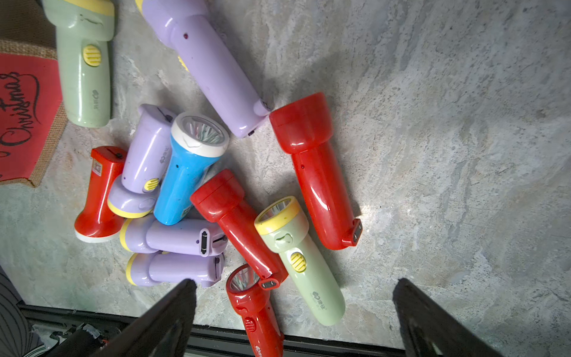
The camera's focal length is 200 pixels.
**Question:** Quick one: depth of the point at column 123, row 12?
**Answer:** about 205 mm

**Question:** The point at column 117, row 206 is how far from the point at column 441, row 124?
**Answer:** about 321 mm

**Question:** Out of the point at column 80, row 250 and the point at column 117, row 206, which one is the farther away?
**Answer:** the point at column 80, row 250

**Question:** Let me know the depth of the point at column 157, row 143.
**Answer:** about 198 mm

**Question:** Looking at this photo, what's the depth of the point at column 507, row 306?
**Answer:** about 185 mm

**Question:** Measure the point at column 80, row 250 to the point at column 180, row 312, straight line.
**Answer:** about 435 mm

